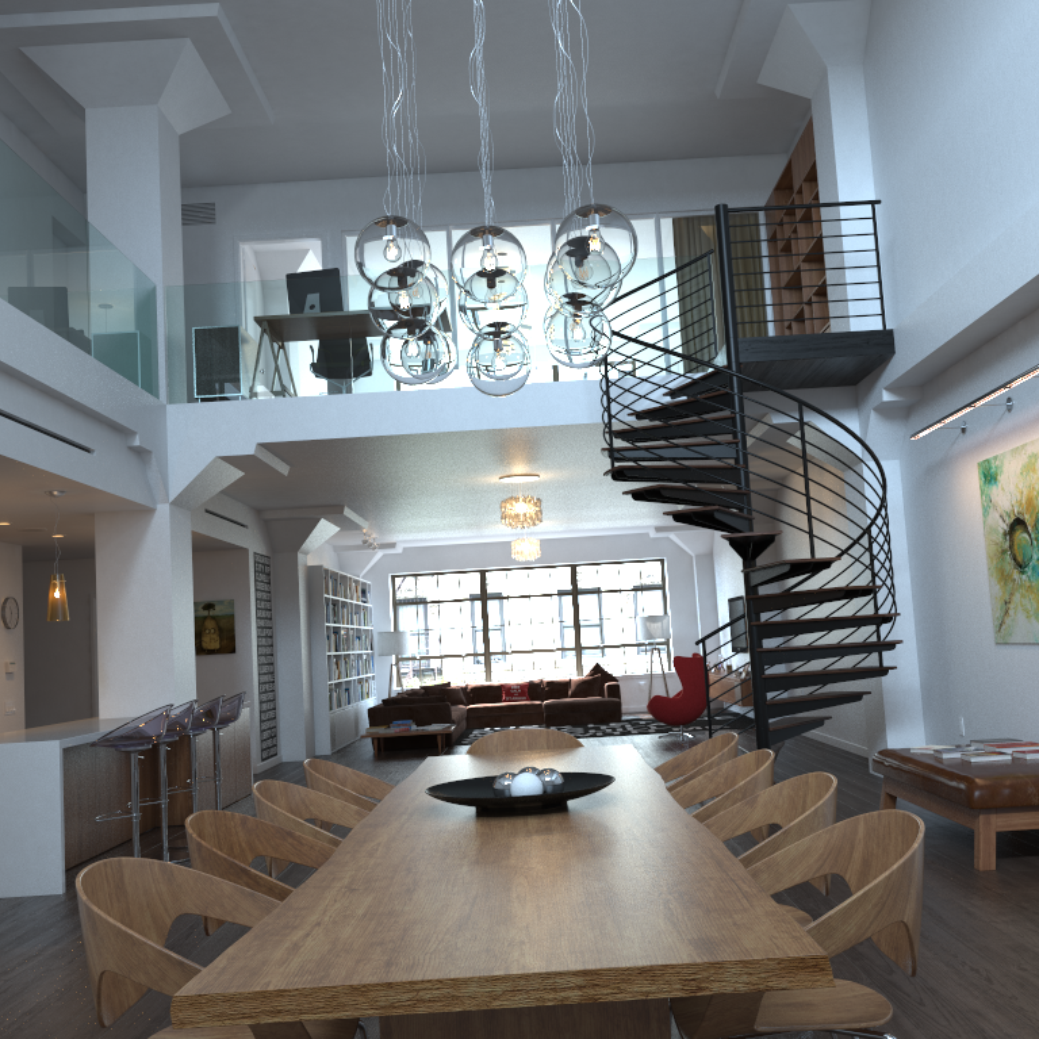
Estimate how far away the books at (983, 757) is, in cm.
667.5
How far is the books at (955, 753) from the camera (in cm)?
693.9
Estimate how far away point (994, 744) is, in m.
7.278
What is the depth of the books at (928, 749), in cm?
725.5
